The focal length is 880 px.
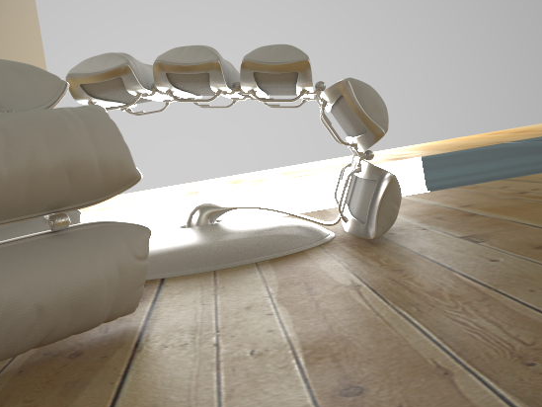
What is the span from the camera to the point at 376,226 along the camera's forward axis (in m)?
1.56

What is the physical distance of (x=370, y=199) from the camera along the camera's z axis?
62.1 inches

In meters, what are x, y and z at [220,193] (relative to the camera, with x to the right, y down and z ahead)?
(-0.27, -0.06, 4.62)

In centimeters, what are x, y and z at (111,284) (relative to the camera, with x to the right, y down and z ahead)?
(-20, 10, 108)

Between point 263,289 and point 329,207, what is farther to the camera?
point 329,207

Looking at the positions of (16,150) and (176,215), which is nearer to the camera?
(16,150)

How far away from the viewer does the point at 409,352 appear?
2.70 ft

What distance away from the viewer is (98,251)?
108cm

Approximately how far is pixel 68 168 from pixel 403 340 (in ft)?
1.44

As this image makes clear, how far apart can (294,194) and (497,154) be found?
1.01 m

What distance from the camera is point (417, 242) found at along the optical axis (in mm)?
1541

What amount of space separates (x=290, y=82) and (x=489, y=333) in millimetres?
845

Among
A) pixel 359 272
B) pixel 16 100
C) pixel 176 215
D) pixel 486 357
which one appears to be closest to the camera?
pixel 486 357

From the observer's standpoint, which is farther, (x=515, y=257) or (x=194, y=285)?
(x=194, y=285)

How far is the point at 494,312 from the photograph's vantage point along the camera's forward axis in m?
0.93

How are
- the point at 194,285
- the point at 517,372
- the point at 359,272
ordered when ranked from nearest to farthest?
the point at 517,372 → the point at 359,272 → the point at 194,285

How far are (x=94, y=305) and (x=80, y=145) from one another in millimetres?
195

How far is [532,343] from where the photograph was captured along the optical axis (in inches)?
31.2

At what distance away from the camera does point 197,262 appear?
161 cm

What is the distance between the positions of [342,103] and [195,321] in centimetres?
60

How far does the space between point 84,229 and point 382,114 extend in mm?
655

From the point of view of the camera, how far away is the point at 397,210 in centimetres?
159

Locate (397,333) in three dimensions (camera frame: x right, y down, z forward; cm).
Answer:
(12, 13, 90)
